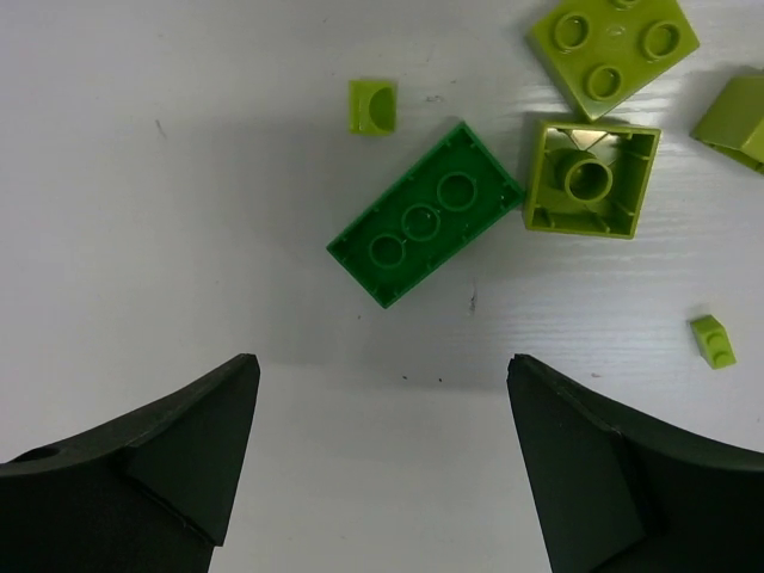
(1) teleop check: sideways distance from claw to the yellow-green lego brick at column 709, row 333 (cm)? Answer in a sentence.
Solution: The left/right gap between the gripper fingers and the yellow-green lego brick at column 709, row 333 measures 11.5 centimeters to the right.
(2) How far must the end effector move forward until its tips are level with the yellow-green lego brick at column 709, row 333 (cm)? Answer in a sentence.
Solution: The forward distance from the fingertips along the tool axis to the yellow-green lego brick at column 709, row 333 is 1.3 centimeters.
